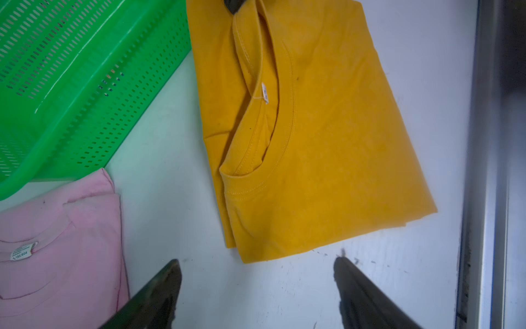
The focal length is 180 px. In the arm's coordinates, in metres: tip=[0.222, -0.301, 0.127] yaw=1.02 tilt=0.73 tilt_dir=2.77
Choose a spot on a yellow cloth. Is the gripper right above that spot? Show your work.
Yellow cloth: pixel (318, 177)
Going straight down, the gripper lands at: (276, 238)
Offset right in the image ≈ 0.048 m
Offset up in the image ≈ 0.059 m
Image right, in the arm's axes = (cos(yaw), sin(yaw)) = (cos(1.02), sin(1.02)) = (0.523, 0.852)
Image up, in the arm's axes = (-sin(yaw), cos(yaw)) = (-0.852, 0.523)
Move = offset right · image right + offset up · image up = 0.048 · (0.523, 0.852) + 0.059 · (-0.852, 0.523) = (-0.025, 0.072) m
New position = tip + move = (0.222, -0.301) + (-0.025, 0.072) = (0.197, -0.229) m
Distance to move = √((-0.025)² + 0.072²) = 0.076 m
Lined up (within 0.02 m)? 0.076 ≥ 0.02, so no
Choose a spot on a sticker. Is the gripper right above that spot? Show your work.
Sticker: pixel (265, 96)
Going straight down, the gripper lands at: (276, 238)
Offset right in the image ≈ -0.002 m
Offset up in the image ≈ 0.122 m
Image right, in the arm's axes = (cos(yaw), sin(yaw)) = (cos(1.02), sin(1.02)) = (0.523, 0.852)
Image up, in the arm's axes = (-sin(yaw), cos(yaw)) = (-0.852, 0.523)
Move = offset right · image right + offset up · image up = -0.002 · (0.523, 0.852) + 0.122 · (-0.852, 0.523) = (-0.105, 0.062) m
New position = tip + move = (0.222, -0.301) + (-0.105, 0.062) = (0.117, -0.239) m
Distance to move = √((-0.105)² + 0.062²) = 0.122 m
Lined up (within 0.02 m)? 0.122 ≥ 0.02, so no
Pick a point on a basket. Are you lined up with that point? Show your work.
Basket: pixel (90, 57)
Going straight down, the gripper lands at: (276, 238)
Offset right in the image ≈ -0.184 m
Offset up in the image ≈ 0.172 m
Image right, in the arm's axes = (cos(yaw), sin(yaw)) = (cos(1.02), sin(1.02)) = (0.523, 0.852)
Image up, in the arm's axes = (-sin(yaw), cos(yaw)) = (-0.852, 0.523)
Move = offset right · image right + offset up · image up = -0.184 · (0.523, 0.852) + 0.172 · (-0.852, 0.523) = (-0.243, -0.067) m
New position = tip + move = (0.222, -0.301) + (-0.243, -0.067) = (-0.021, -0.368) m
Distance to move = √((-0.243)² + (-0.067)²) = 0.252 m
Lined up (within 0.02 m)? 0.252 ≥ 0.02, so no
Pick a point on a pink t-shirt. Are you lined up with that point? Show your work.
Pink t-shirt: pixel (64, 287)
Going straight down, the gripper lands at: (276, 238)
Offset right in the image ≈ -0.261 m
Offset up in the image ≈ -0.058 m
Image right, in the arm's axes = (cos(yaw), sin(yaw)) = (cos(1.02), sin(1.02)) = (0.523, 0.852)
Image up, in the arm's axes = (-sin(yaw), cos(yaw)) = (-0.852, 0.523)
Move = offset right · image right + offset up · image up = -0.261 · (0.523, 0.852) + (-0.058) · (-0.852, 0.523) = (-0.087, -0.253) m
New position = tip + move = (0.222, -0.301) + (-0.087, -0.253) = (0.135, -0.554) m
Distance to move = √((-0.087)² + (-0.253)²) = 0.268 m
Lined up (within 0.02 m)? 0.268 ≥ 0.02, so no
